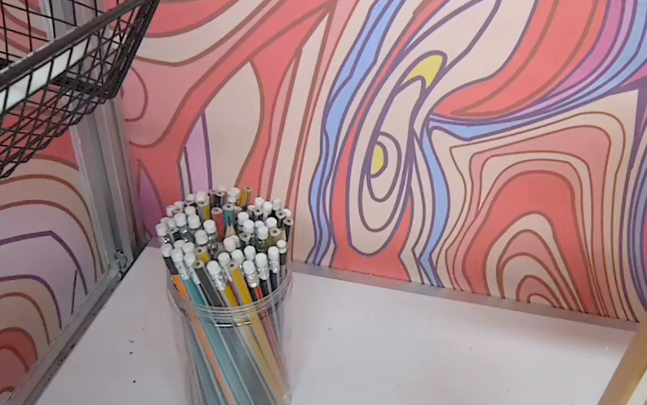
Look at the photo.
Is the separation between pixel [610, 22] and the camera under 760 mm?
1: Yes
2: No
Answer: 1
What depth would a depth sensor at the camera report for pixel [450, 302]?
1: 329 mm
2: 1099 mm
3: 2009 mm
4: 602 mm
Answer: 4
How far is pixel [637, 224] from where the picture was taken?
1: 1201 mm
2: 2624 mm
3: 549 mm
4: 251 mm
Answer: 3
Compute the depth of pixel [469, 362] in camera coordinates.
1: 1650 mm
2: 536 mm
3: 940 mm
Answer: 2
